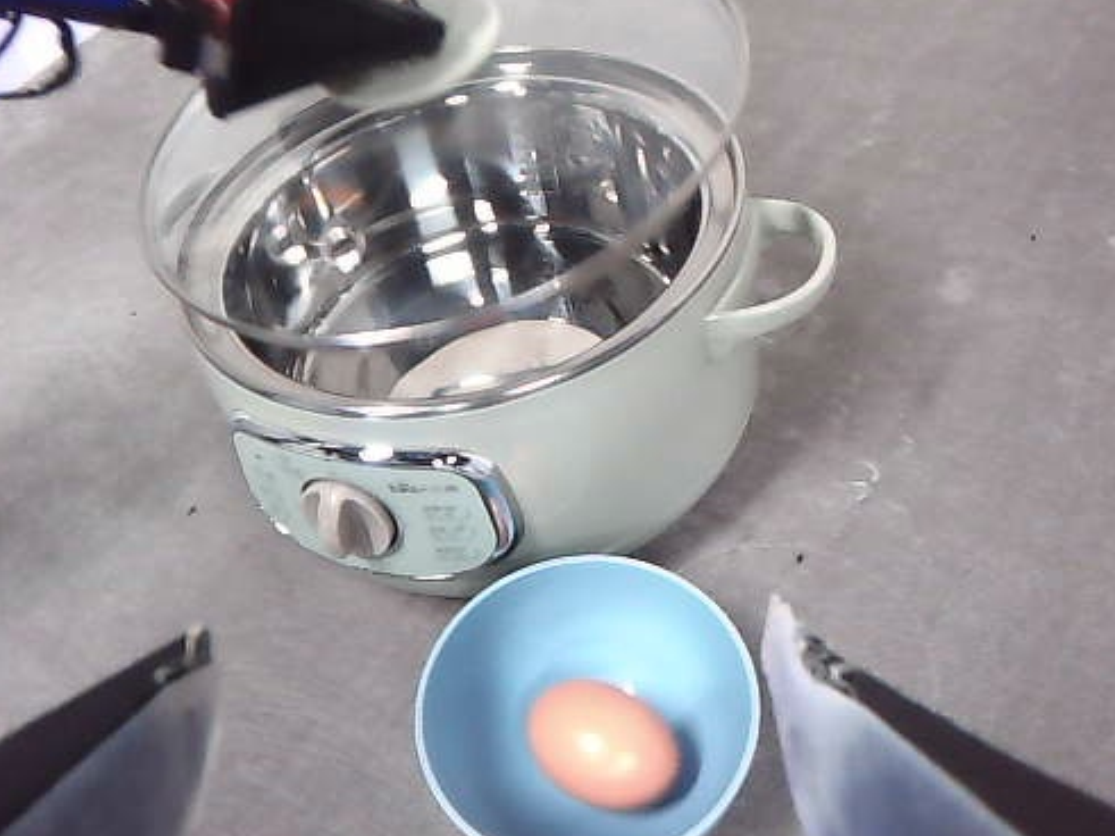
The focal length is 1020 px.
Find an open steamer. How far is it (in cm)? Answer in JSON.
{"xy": [641, 450], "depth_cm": 38.5}
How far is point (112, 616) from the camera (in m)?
0.486
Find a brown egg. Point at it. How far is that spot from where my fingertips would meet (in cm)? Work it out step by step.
Where the fingertips would meet: at (498, 655), depth ~ 13.4 cm
Brown egg: at (607, 741), depth ~ 36.3 cm
Ahead = object depth - fingertip depth = 36.3 - 13.4 = 22.9 cm
Right of the fingertips ~ 3.8 cm
Down from the fingertips ~ 7.5 cm
Total distance = sqrt(ahead**2 + right**2 + down**2) = sqrt(22.9**2 + 3.8**2 + 7.5**2) = 24.4 cm
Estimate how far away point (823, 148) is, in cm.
61.1
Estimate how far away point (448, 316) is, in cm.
52.3
